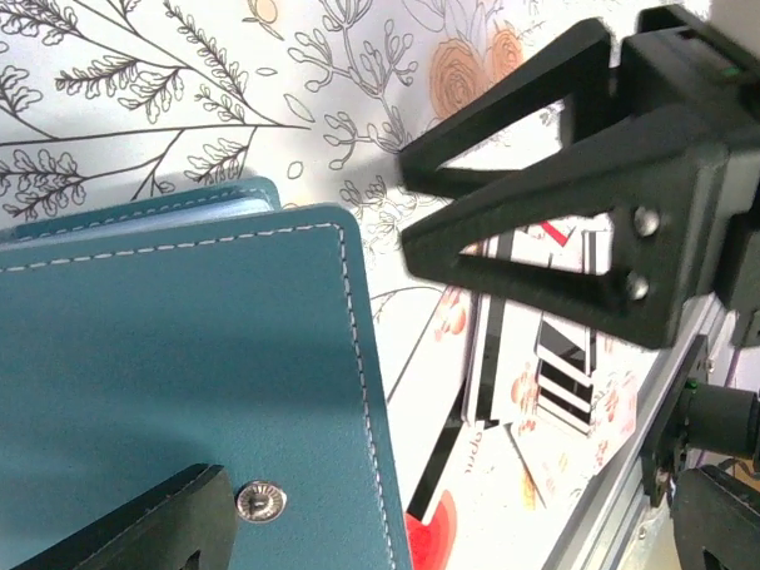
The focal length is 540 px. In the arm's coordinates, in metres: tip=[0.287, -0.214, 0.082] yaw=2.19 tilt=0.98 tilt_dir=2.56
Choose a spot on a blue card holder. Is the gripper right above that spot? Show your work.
Blue card holder: at (132, 356)
Going straight down, the gripper lands at: (388, 472)
Offset right in the image ≈ -0.035 m
Offset up in the image ≈ 0.027 m
Image right, in the arm's axes = (cos(yaw), sin(yaw)) = (cos(2.19), sin(2.19)) = (-0.580, 0.814)
Image up, in the arm's axes = (-sin(yaw), cos(yaw)) = (-0.814, -0.580)
Move = offset right · image right + offset up · image up = -0.035 · (-0.580, 0.814) + 0.027 · (-0.814, -0.580) = (-0.002, -0.044) m
New position = tip + move = (0.287, -0.214) + (-0.002, -0.044) = (0.285, -0.258) m
Distance to move = √((-0.002)² + (-0.044)²) = 0.044 m
Lined up (within 0.02 m)? 0.044 ≥ 0.02, so no
